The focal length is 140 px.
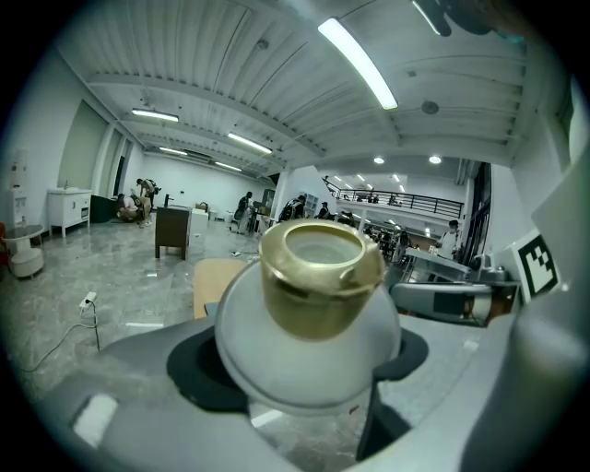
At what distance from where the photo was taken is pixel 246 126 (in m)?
2.637

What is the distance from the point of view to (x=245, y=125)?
2.601 m

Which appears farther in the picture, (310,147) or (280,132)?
(310,147)

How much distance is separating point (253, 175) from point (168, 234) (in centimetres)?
436.6

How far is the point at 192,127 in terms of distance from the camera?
257.3 centimetres

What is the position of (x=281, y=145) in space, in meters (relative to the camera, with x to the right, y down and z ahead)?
(-0.428, -2.473, 3.236)

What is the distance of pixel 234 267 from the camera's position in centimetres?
107.9

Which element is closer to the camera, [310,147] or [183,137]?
[310,147]

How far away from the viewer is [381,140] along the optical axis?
1.961 metres

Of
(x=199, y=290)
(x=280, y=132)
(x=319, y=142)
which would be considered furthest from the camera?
(x=319, y=142)

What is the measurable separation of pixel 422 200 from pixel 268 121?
6707mm

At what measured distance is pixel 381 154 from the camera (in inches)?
82.89

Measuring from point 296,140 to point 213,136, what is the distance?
2457 mm

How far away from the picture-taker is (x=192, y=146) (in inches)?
145.40

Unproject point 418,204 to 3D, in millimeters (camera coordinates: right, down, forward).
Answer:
(5439, -1583, 5013)

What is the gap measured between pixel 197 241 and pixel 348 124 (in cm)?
381.2

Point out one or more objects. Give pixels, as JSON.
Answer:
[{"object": "jar", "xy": [313, 276]}]

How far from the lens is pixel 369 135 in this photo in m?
1.970
